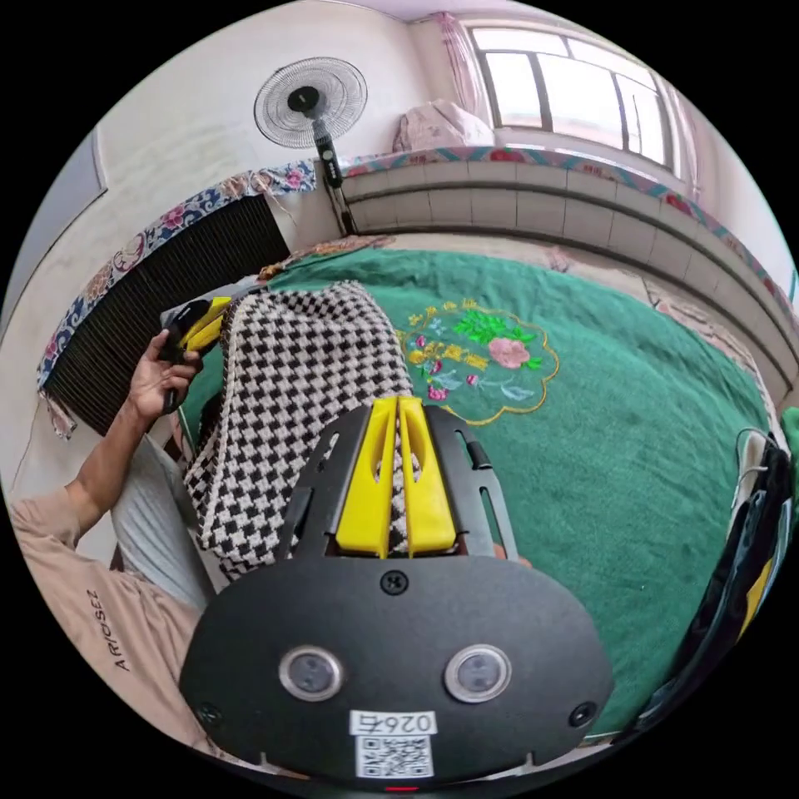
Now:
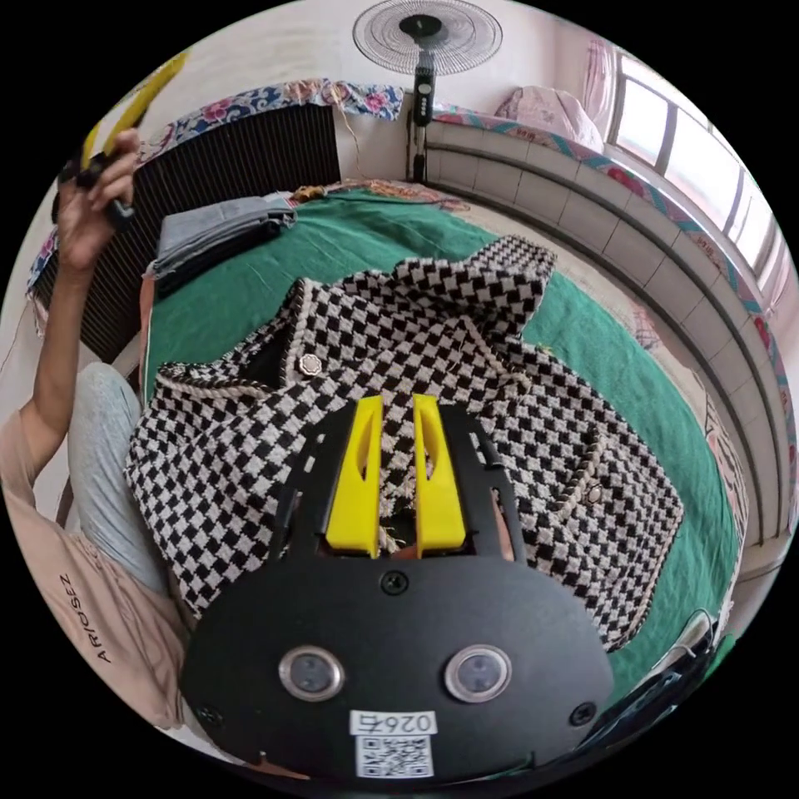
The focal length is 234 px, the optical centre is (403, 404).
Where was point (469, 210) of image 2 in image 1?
[395, 241]
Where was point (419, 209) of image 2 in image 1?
[358, 254]
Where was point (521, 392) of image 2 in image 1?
moved
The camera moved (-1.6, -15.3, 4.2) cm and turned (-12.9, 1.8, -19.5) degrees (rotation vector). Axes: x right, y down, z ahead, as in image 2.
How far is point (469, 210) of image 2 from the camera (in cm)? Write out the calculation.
In image 1: (395, 241)
Lens distortion: too large to triangulate
Depth: about 67.1 cm
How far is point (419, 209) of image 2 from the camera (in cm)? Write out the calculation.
In image 1: (358, 254)
Lens distortion: too large to triangulate
Depth: about 61.9 cm
